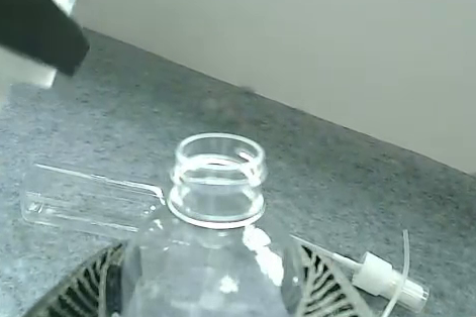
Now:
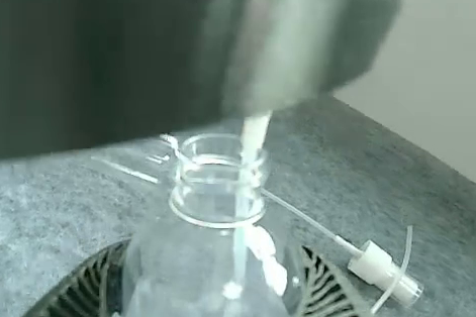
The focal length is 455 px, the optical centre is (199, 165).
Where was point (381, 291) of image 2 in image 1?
[387, 300]
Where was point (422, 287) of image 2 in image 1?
[428, 288]
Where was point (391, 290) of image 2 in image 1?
[397, 297]
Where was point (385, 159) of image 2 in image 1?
[373, 167]
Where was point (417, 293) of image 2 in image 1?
[424, 295]
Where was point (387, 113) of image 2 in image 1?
[367, 123]
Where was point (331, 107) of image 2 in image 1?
[315, 127]
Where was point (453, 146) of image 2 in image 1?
[438, 143]
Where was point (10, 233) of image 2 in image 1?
[13, 310]
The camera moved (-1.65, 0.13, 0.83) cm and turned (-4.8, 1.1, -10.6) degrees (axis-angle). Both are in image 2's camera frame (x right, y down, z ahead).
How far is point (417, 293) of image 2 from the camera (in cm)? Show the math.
In image 1: (424, 295)
Lens distortion: small
With the camera's turn undone = (424, 295) rotated by (4.8, -1.1, 10.6) degrees = (385, 291)
Shift in x = 385 - 417 = -32 px
Pixels from centre = 385 - 199 = 186 px
Depth = (focal length * move right - pixels from centre * move ahead) / shift = (455 * (-1.65) - 186 * 0.83) / (-32) = (-750.75 - 154.38) / (-32) = -905.13 / (-32) = 28.3 cm
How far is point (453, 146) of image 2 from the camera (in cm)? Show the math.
In image 1: (438, 143)
Lens distortion: small
With the camera's turn undone = (438, 143) rotated by (4.8, -1.1, 10.6) degrees = (431, 149)
Shift in x = 431 - 453 = -22 px
Pixels from centre = 431 - 199 = 232 px
Depth = (focal length * move right - pixels from centre * move ahead) / shift = (455 * (-1.65) - 232 * 0.83) / (-22) = (-750.75 - 192.56) / (-22) = -943.31 / (-22) = 42.9 cm
